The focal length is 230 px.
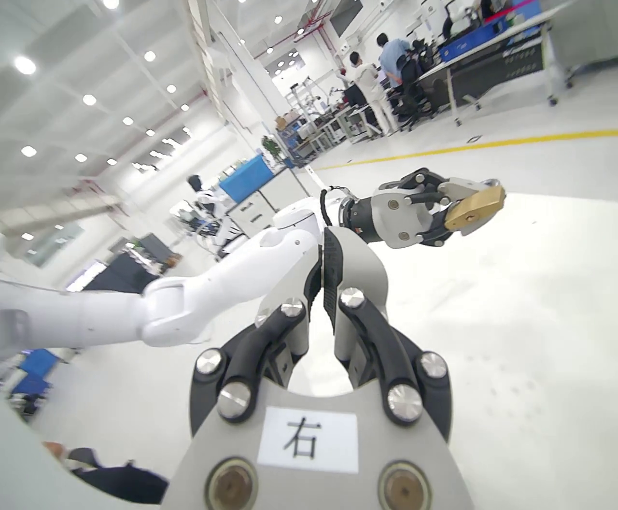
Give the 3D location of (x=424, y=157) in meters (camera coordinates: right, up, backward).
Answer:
(1.326, 1.029, -2.760)

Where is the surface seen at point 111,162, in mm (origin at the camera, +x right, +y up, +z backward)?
(-5340, 2104, -5570)

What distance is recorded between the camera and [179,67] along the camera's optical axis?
14.795ft

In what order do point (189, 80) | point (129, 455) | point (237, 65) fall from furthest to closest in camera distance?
1. point (189, 80)
2. point (237, 65)
3. point (129, 455)

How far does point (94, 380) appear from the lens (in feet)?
11.208

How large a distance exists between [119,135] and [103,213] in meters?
2.071

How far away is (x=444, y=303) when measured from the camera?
15.73 inches

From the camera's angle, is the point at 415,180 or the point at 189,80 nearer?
the point at 415,180

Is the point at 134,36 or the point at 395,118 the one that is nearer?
the point at 134,36

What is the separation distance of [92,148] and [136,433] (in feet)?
18.891

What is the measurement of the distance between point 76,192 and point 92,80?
11.299ft

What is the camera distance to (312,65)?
631.9 cm

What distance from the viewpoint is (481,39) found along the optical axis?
2106 millimetres

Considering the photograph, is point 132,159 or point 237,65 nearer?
point 237,65

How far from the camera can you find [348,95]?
476.4 cm

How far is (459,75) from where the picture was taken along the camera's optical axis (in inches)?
104.00

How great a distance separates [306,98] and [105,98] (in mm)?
4528

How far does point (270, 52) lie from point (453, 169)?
6.381 metres

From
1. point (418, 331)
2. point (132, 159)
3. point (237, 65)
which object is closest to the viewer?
point (418, 331)

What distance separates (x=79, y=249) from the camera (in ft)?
16.997

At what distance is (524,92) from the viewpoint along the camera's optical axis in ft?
7.856

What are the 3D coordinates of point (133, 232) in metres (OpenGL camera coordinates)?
(-4.959, 0.273, -5.942)

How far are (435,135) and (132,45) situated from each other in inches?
189.07
